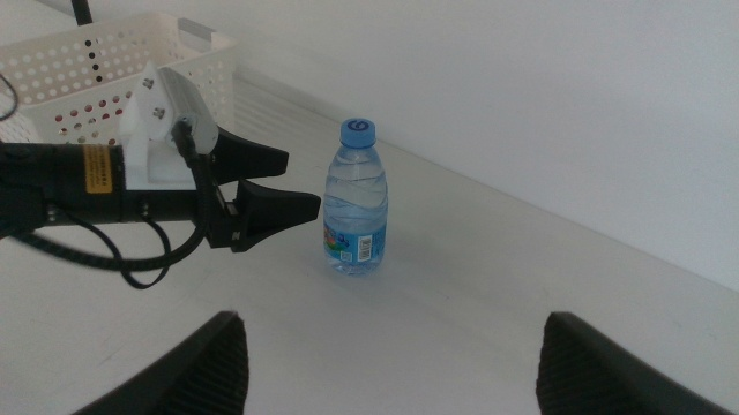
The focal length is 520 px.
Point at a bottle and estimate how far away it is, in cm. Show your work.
Position in the image: (355, 197)
Endpoints: (325, 196), (387, 196)
Span in the image = 387 - 325 = 62 px
Real span: about 6.0 cm
Depth = focal length * real span / span in the image = 520 * 6.0 / 62 = 50.3 cm
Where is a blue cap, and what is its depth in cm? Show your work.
Position in the image: (358, 127)
Endpoints: (341, 133), (374, 133)
Span in the image = 374 - 341 = 33 px
Real span: about 3.0 cm
Depth = focal length * real span / span in the image = 520 * 3.0 / 33 = 47.3 cm
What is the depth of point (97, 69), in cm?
71.3
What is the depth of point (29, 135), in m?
0.524
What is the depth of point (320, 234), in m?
0.591
